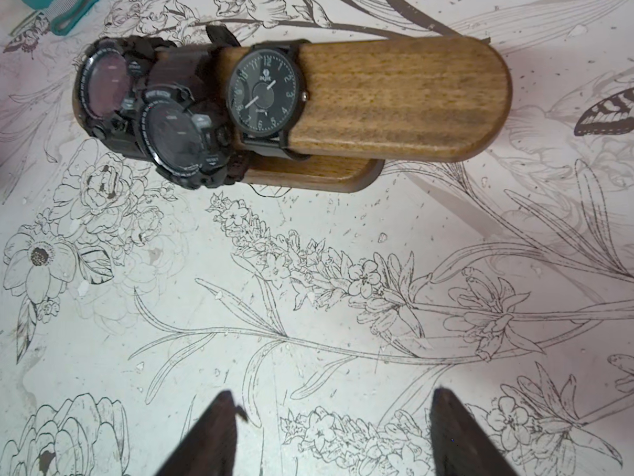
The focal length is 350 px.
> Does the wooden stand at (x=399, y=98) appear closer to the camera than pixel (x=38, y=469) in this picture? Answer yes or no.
Yes
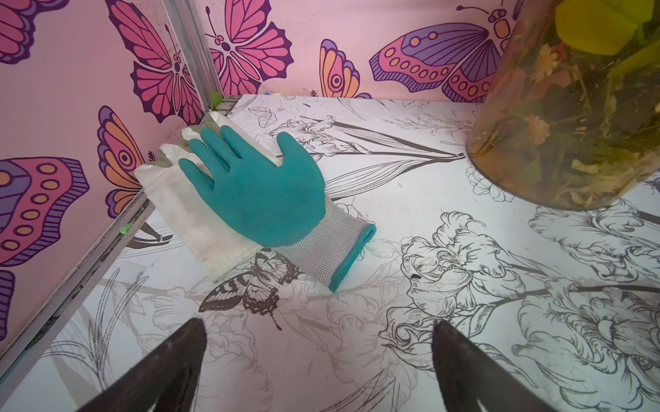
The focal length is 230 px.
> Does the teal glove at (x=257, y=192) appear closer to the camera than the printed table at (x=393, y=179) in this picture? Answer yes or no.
Yes
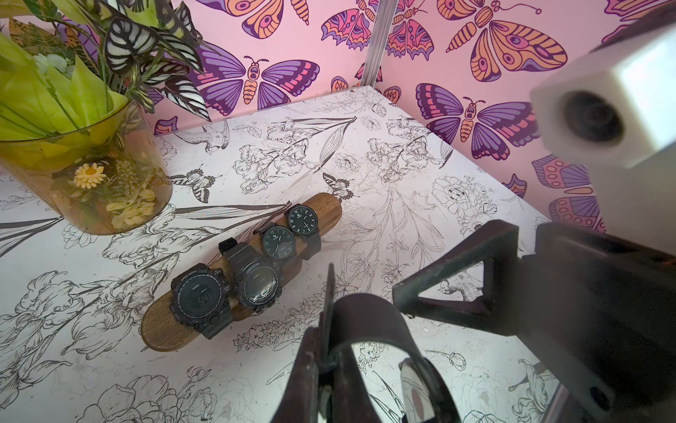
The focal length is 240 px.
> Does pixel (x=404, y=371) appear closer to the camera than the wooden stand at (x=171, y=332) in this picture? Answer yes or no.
Yes
